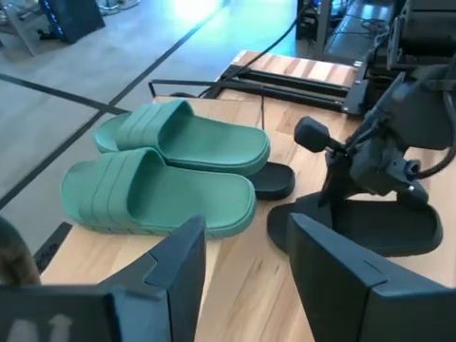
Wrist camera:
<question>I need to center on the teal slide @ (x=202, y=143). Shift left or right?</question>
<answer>Left</answer>
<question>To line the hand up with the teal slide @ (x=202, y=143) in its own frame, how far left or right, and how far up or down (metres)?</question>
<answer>Left: 0.036 meters, then down: 0.053 meters</answer>
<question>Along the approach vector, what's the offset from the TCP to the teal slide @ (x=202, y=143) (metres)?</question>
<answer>0.326 meters</answer>
